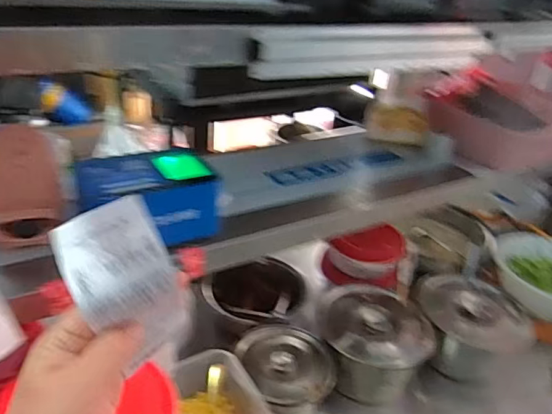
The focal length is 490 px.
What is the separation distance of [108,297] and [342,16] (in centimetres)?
46.5

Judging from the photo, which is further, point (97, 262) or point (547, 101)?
point (547, 101)

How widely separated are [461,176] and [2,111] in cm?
187.1

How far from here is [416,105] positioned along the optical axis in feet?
3.720

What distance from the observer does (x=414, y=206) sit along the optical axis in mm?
1324

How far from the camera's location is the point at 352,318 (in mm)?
861

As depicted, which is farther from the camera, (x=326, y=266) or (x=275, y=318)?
(x=326, y=266)

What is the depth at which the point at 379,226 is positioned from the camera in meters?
1.008

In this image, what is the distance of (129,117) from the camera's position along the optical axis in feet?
4.121

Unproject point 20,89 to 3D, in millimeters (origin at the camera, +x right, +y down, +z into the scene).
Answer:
(-1055, -486, 2037)

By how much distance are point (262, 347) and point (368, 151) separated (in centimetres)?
53.1

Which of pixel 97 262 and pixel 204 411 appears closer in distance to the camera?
pixel 97 262

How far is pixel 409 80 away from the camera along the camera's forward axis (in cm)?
112.3

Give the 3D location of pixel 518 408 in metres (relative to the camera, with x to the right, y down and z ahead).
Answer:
(0.410, 0.340, 0.836)

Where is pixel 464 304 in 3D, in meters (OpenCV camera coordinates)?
(0.350, 0.182, 0.919)

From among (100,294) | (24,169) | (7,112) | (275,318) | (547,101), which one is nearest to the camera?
(100,294)

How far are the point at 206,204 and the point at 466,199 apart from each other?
112.6cm

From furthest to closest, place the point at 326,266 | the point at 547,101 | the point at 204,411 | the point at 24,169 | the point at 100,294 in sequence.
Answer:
the point at 547,101, the point at 326,266, the point at 204,411, the point at 24,169, the point at 100,294

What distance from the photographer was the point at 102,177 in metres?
0.638

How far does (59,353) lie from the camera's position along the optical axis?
0.279 meters

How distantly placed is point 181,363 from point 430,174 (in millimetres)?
637

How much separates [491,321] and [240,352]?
1.523 feet

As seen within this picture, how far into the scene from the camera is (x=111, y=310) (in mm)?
286
